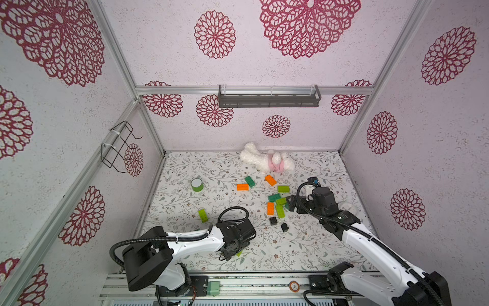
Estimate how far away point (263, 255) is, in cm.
83.4
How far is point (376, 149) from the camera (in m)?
0.974
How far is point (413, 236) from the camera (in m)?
0.766
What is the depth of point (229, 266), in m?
0.805
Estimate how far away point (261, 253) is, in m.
0.841
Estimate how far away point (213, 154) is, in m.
1.228
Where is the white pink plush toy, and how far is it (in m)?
(270, 161), 1.047 m
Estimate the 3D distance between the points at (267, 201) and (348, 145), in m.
0.660
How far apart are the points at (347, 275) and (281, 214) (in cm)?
37.0
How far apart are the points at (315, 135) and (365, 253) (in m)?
0.829
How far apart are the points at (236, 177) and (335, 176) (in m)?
0.581
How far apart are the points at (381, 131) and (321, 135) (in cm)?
32.5
